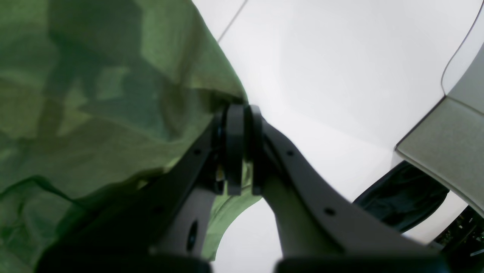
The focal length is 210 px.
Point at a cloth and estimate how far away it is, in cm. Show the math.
Position in the image: (405, 196)
Edges: (378, 180), (430, 215)
Size in pixels = sqrt((430 - 378)^2 + (215 - 180)^2) = 63 px
Actual size: about 10.9 cm
Depth = focal length * actual size / size in pixels = 210 * 10.9 / 63 = 36.3 cm
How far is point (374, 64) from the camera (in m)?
0.22
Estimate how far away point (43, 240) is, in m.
0.15
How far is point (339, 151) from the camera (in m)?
0.28
